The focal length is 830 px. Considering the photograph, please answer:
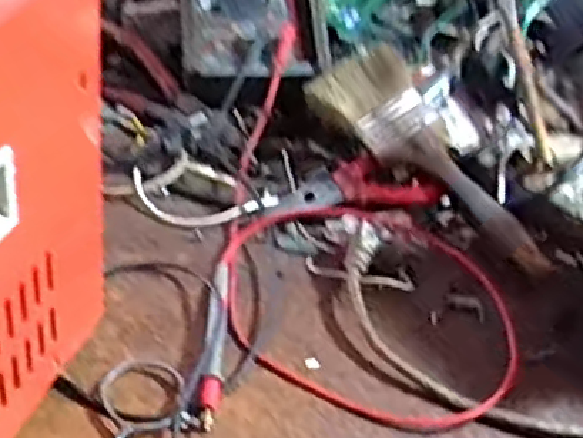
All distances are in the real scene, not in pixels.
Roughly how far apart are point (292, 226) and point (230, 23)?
0.17 m

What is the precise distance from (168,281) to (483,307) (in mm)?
193

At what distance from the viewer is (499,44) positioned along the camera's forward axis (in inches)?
26.40

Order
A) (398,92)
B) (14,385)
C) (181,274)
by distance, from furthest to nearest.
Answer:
(398,92) > (181,274) > (14,385)

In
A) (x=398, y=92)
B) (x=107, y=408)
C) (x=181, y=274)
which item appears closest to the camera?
(x=107, y=408)

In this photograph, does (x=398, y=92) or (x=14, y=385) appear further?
(x=398, y=92)

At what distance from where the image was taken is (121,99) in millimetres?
629

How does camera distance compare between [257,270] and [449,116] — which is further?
[449,116]

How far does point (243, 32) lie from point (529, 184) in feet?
0.77

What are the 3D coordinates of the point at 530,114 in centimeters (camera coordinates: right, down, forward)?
(17.3, -7.4, 62.1)

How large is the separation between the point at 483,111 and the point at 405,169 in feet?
0.36

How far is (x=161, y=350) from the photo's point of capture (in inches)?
17.72

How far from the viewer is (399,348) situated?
472 mm

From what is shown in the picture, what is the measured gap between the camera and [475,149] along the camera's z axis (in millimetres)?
623

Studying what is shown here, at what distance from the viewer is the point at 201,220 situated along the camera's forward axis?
0.54 m

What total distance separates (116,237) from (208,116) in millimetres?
119

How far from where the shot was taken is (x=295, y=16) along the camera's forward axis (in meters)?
0.64

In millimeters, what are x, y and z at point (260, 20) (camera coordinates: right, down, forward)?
(-24, -147, 632)

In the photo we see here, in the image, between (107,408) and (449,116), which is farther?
(449,116)

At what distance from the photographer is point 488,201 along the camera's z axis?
566 mm

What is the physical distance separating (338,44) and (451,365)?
33.4 cm

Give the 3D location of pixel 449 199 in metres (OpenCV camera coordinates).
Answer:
(0.106, -0.013, 0.570)

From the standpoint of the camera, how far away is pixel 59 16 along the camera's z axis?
0.32 metres
